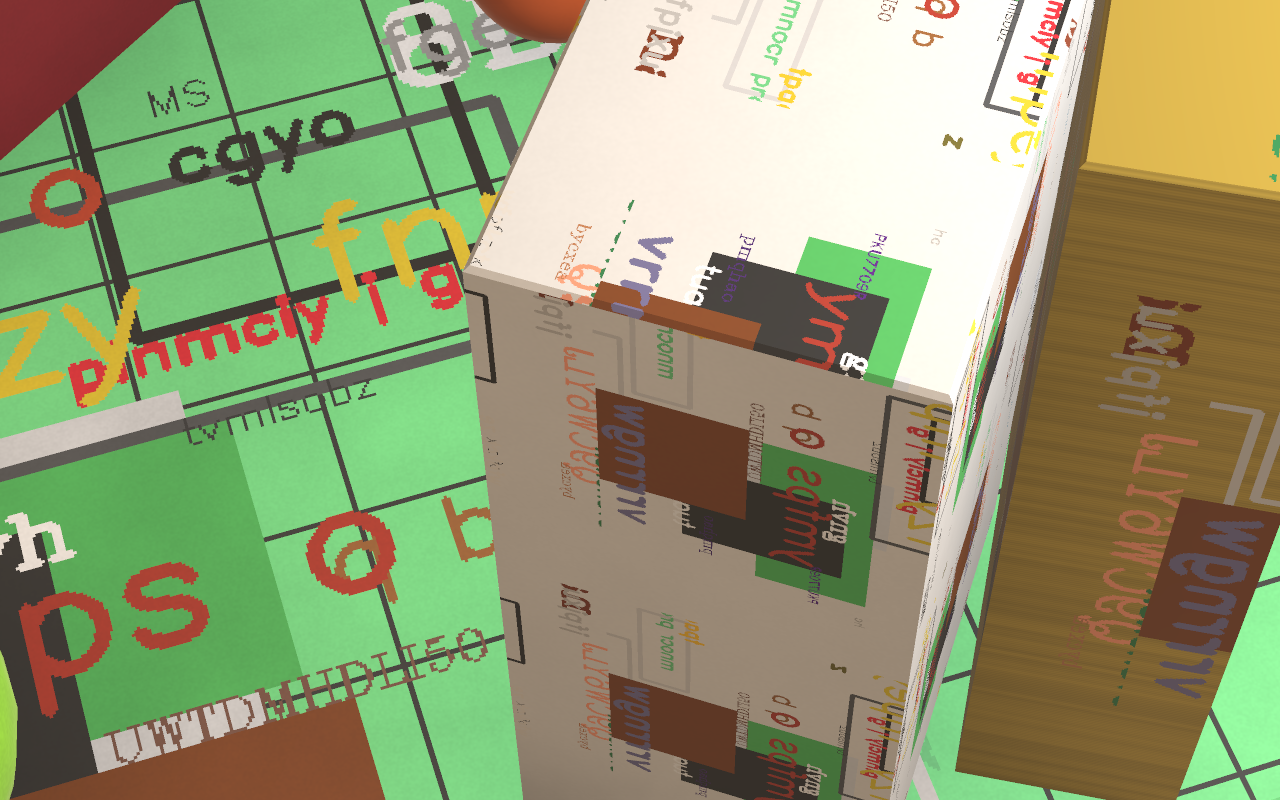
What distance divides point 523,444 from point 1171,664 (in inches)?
4.98

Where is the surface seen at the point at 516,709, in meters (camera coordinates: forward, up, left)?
(0.459, -0.053, 0.021)

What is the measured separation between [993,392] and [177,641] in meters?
0.178

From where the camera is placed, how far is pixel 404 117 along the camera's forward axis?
0.580m

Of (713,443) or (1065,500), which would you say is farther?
(1065,500)

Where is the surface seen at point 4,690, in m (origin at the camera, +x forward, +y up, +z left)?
(0.458, -0.050, 0.109)

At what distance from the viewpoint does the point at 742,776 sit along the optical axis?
451 millimetres

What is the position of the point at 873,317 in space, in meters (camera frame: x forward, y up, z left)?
(0.345, 0.011, -0.030)

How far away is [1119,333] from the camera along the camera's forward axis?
0.370 meters

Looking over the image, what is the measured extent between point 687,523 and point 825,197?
57mm

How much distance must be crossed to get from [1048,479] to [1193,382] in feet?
0.118

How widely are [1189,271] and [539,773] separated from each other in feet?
0.572

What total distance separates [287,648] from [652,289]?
0.612ft

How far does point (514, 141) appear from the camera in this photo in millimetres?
576

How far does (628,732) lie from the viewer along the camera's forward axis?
0.451 metres

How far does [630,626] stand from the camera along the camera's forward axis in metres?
0.419

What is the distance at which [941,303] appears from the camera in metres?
0.346

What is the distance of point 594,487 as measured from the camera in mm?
386

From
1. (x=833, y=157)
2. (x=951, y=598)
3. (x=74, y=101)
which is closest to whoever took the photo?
(x=833, y=157)

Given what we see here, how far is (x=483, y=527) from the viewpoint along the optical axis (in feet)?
1.719

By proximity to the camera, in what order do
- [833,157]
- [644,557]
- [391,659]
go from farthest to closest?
[391,659] → [644,557] → [833,157]
